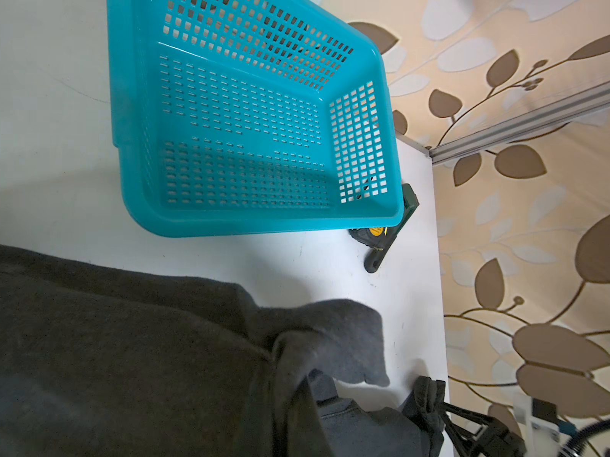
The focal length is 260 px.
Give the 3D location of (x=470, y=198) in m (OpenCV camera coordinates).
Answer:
(0.412, -0.071, 0.688)

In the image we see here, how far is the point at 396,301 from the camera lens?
0.525m

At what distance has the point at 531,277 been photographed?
58.4 cm

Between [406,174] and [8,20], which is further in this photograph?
[406,174]

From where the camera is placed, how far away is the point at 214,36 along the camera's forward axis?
0.305 m

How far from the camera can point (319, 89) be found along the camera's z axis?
1.437 ft

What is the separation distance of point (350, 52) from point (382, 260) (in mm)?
340

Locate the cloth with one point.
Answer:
(74,356)

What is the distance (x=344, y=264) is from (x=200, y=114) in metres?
0.308

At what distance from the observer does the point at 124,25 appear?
175 mm

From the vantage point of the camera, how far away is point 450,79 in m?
0.497

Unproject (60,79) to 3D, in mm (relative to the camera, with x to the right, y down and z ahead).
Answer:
(-238, -136, 225)

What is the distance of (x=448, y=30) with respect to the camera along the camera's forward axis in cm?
40.3

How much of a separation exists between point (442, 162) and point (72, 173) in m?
0.804

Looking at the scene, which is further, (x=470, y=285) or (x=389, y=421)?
(x=470, y=285)

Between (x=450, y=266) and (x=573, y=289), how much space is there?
21.3cm

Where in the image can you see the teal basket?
[252,221]

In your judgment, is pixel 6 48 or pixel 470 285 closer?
pixel 6 48

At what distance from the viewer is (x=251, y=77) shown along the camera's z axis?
36.7cm
